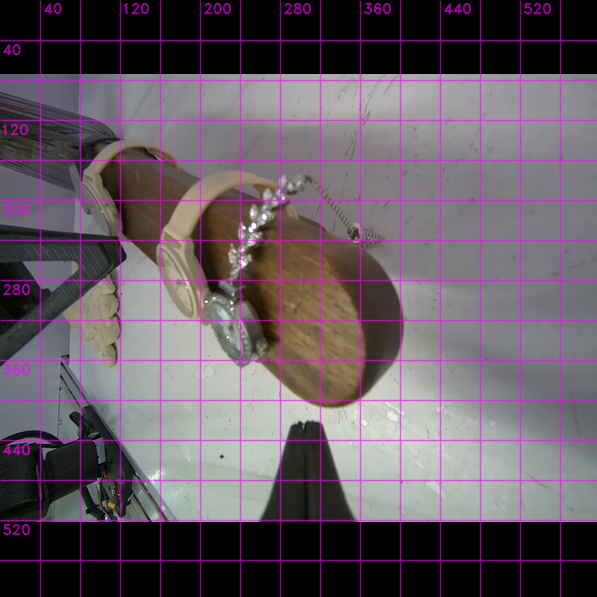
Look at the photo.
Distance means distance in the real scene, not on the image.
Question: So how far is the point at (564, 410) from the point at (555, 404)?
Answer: About 0.3 centimeters.

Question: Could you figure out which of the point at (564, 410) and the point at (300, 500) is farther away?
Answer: The point at (564, 410).

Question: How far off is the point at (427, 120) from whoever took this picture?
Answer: About 12.9 centimeters.

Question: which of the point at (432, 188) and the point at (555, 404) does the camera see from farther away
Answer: The point at (432, 188).

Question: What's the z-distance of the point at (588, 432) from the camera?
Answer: About 9.8 centimeters.

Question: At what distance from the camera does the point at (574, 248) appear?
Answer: About 9.8 centimeters.

